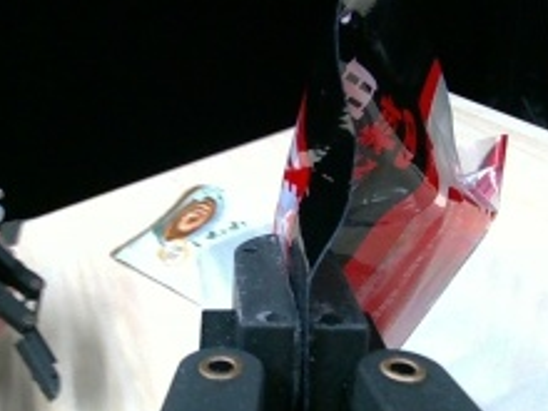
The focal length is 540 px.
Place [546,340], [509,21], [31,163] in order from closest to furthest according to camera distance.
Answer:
[546,340] < [31,163] < [509,21]

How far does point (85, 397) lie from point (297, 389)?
30.2cm

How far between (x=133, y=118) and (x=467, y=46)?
0.843 meters

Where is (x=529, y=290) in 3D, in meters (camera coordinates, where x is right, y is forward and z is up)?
(0.115, 0.254, -0.039)

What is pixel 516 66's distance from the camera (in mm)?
1437

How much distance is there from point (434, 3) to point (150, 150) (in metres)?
0.735

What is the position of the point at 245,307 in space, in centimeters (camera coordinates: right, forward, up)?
(-0.4, 8.0, -1.5)

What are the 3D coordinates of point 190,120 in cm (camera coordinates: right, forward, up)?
(-16.9, 108.6, 16.9)

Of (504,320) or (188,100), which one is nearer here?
(504,320)

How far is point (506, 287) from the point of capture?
0.872 feet

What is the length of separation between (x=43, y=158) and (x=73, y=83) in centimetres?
15.1

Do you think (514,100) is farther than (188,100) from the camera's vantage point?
Yes

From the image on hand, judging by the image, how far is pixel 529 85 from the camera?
4.847ft

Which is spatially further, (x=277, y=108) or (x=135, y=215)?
(x=277, y=108)

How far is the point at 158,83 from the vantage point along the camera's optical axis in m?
1.030

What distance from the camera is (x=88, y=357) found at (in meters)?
0.364

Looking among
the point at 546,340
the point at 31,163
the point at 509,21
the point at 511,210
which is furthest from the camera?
the point at 509,21

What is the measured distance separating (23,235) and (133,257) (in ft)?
0.451

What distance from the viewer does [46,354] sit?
0.292 metres

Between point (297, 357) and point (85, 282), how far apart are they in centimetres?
39.5

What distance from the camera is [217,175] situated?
56.4 centimetres

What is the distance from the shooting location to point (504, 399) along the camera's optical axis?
275 mm

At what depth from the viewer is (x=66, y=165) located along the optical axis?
1.013m
